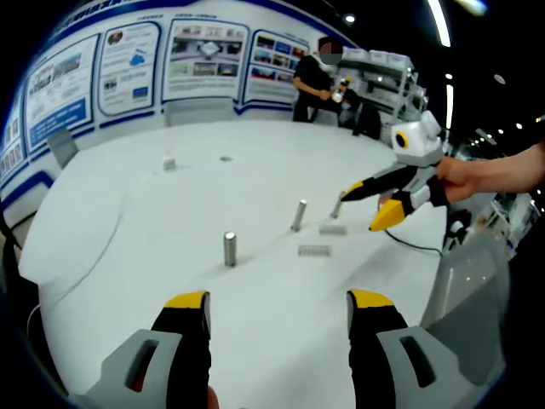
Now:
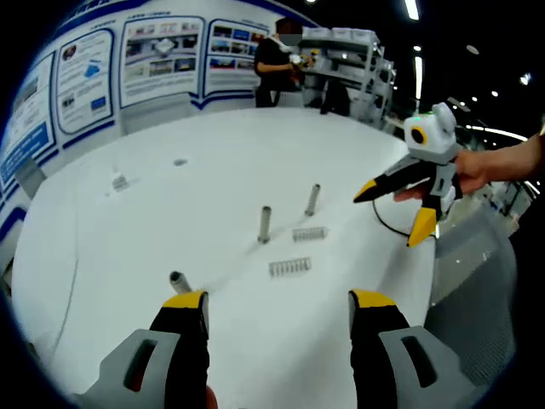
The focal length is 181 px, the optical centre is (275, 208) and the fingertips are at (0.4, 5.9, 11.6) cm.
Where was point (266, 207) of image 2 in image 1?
[301, 203]
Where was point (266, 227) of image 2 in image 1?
[299, 219]
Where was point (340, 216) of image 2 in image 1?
[359, 222]
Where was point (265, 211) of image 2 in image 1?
[300, 206]
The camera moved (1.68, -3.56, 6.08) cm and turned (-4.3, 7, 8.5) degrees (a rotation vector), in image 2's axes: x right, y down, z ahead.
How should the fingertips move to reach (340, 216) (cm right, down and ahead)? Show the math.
Same point in image 1: (359, 222)
Lens distortion: small
With the camera's turn undone = (359, 222) rotated by (4.3, -7, -8.5) degrees = (334, 198)
Parallax in y = 198 - 216 = -18 px
Pixels from centre = 198 - 208 = -10 px
Depth = (focal length × move down - pixels from centre × move ahead) / parallax = (181 × (-3.56) - (-10) × 6.08) / (-18) = (-644.36 - (-60.8)) / (-18) = -583.56 / (-18) = 32.4 cm
Right of the camera ≈ 12.1 cm
Down from the camera ≈ 1.4 cm
From the fingertips = (right, down, depth) - fingertips = (12.1, 1.4, 32.4) - (0.4, 5.9, 11.6) = (11.7, -4.5, 20.8) cm
If I closed now, would that point be between the fingertips? no
